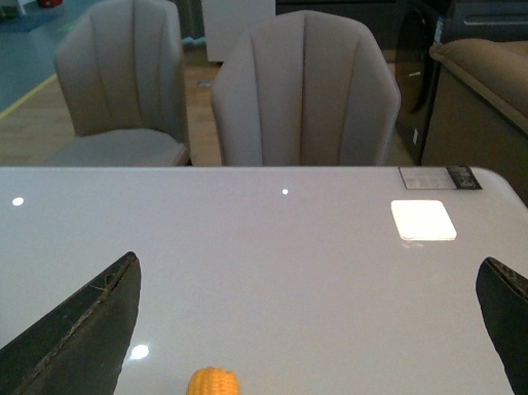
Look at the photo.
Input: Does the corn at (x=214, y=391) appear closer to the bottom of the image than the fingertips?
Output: yes
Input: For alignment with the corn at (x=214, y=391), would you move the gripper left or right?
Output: left
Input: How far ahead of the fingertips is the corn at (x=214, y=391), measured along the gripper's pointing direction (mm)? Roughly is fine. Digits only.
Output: 142
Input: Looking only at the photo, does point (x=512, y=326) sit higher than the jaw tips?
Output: no
